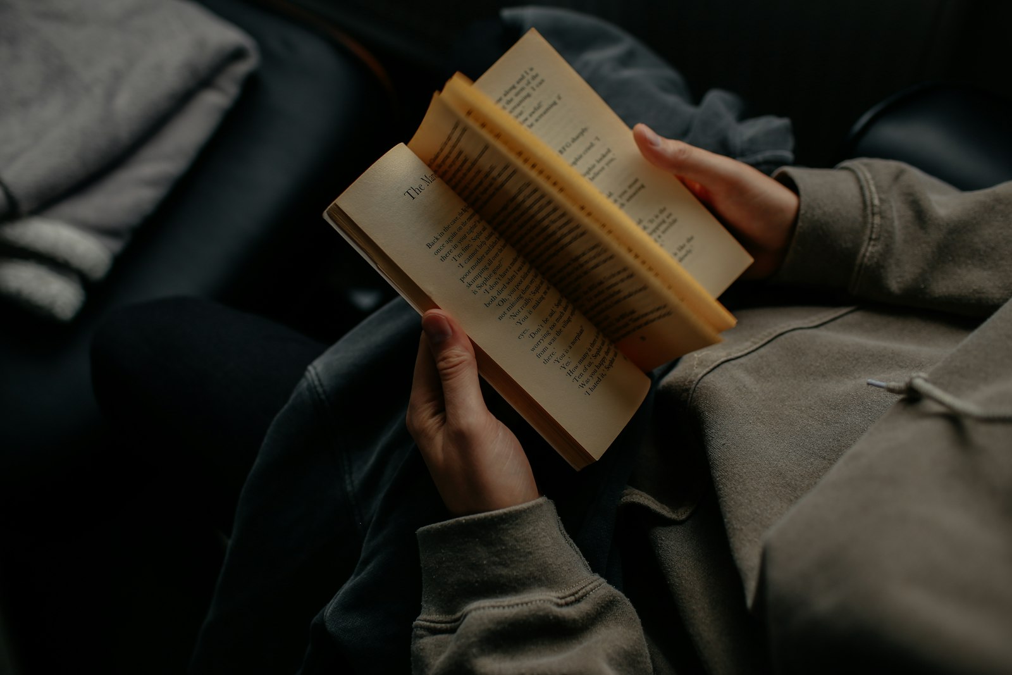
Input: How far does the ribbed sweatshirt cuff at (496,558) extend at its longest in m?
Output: ~0.081 m
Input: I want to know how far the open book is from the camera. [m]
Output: ~0.386 m
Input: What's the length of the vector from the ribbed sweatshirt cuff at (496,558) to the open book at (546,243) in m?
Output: ~0.168 m
